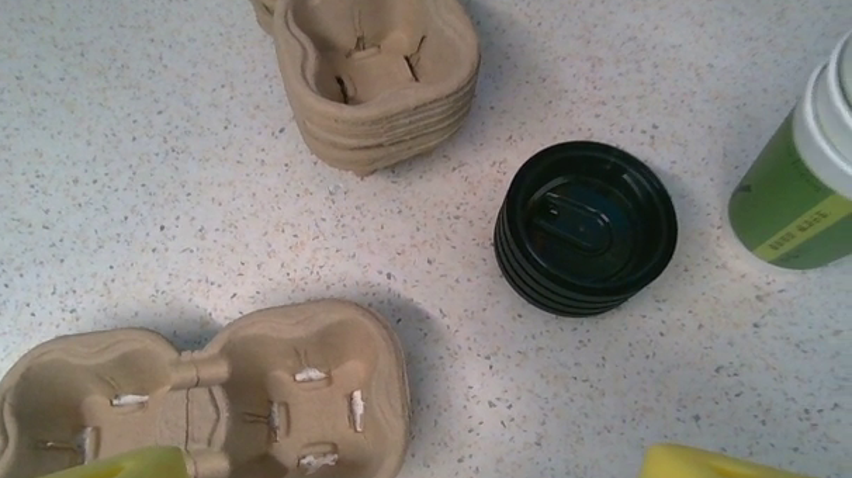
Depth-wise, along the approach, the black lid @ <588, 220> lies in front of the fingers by 0.215 meters.
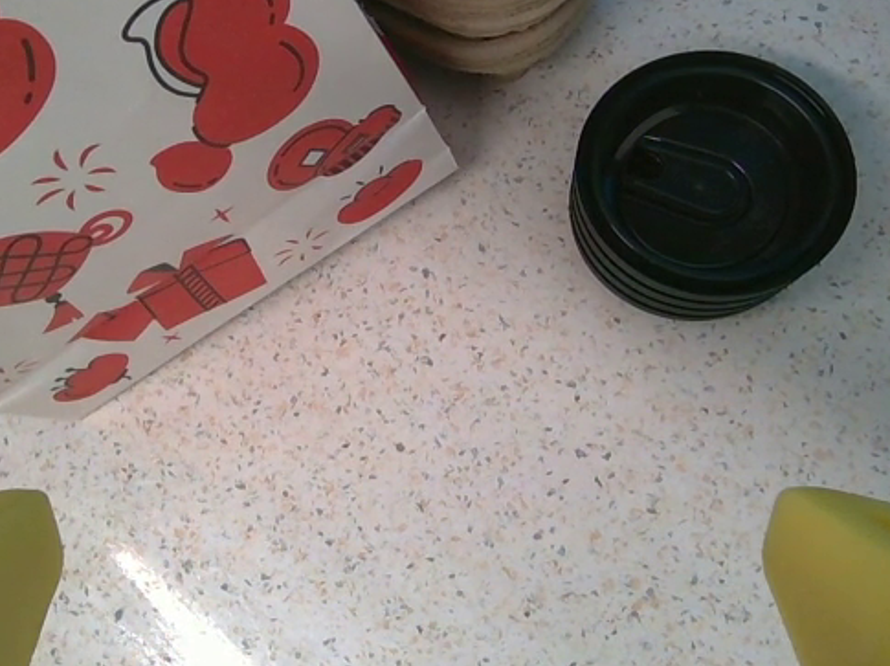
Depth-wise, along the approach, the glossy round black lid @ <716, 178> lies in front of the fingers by 0.174 meters.
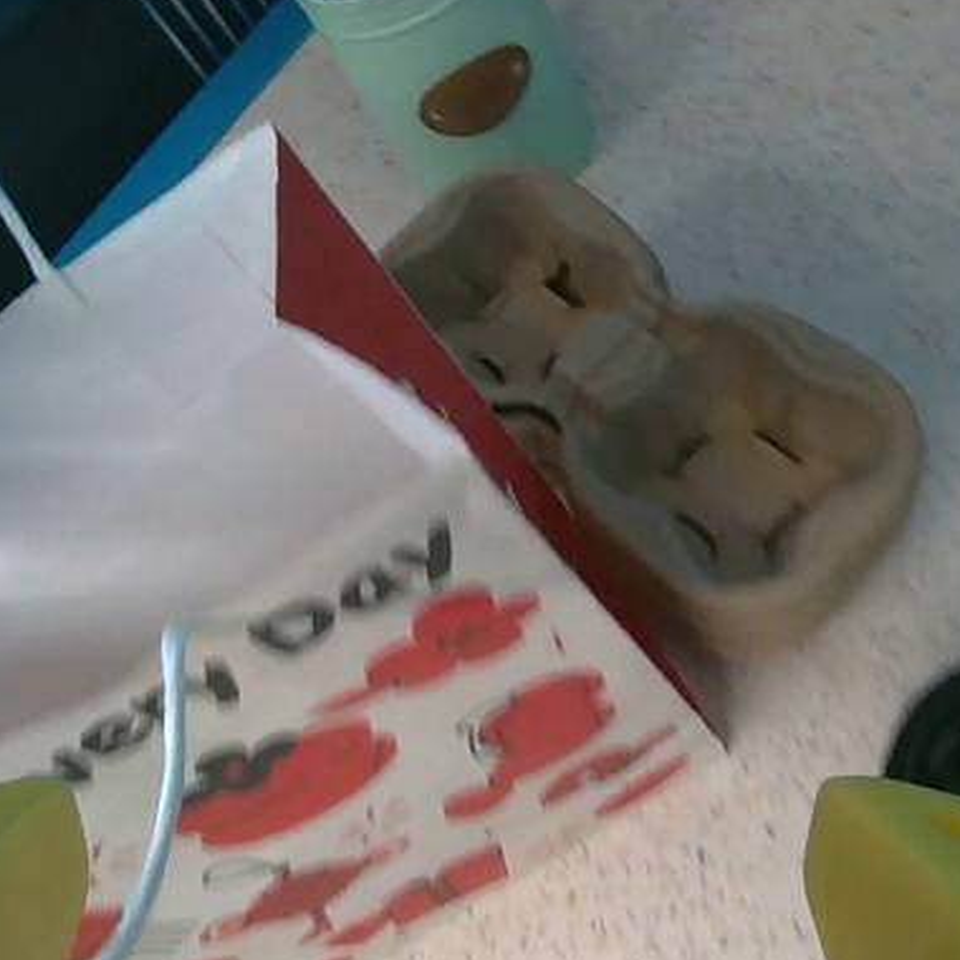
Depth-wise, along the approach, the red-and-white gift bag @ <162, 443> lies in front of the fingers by 0.173 meters.
